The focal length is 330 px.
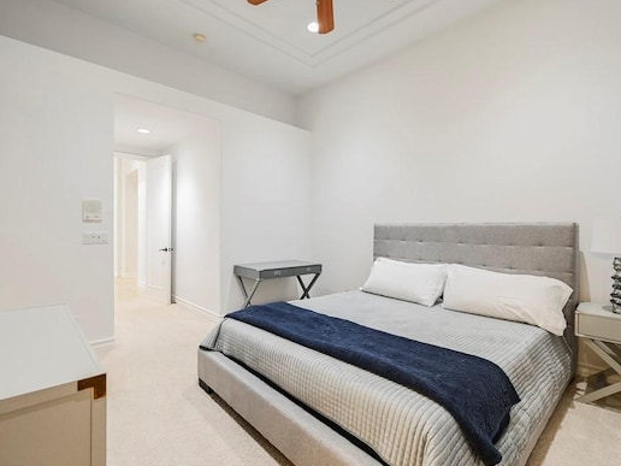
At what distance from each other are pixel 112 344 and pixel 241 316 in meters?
1.60

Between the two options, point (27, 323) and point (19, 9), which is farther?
point (19, 9)

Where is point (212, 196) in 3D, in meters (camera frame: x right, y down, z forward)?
(-1.19, -0.44, 4.04)

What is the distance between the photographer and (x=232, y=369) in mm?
2045

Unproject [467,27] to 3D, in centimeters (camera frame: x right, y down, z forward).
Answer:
(149, -195, 313)

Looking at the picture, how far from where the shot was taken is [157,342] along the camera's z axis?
3.29 metres

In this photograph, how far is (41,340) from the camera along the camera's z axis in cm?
113

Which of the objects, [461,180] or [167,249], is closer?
[461,180]

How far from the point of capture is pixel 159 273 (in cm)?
504

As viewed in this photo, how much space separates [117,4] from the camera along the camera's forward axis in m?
3.07

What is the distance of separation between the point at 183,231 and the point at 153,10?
2.62 metres

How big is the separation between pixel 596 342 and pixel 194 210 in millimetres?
4215

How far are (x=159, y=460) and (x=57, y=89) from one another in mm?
2859

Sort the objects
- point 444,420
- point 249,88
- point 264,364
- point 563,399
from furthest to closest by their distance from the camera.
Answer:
1. point 249,88
2. point 563,399
3. point 264,364
4. point 444,420

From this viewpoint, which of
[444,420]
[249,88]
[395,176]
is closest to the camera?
[444,420]

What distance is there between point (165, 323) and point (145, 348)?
0.84 metres

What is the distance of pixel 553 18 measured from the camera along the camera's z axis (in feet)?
8.74

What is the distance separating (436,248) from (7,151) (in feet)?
12.1

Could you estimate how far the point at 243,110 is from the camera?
172 inches

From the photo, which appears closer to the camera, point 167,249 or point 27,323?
point 27,323

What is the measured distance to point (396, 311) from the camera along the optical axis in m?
2.54

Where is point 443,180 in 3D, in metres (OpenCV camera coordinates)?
(1.34, -0.53, 3.33)

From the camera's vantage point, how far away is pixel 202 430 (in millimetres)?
1906
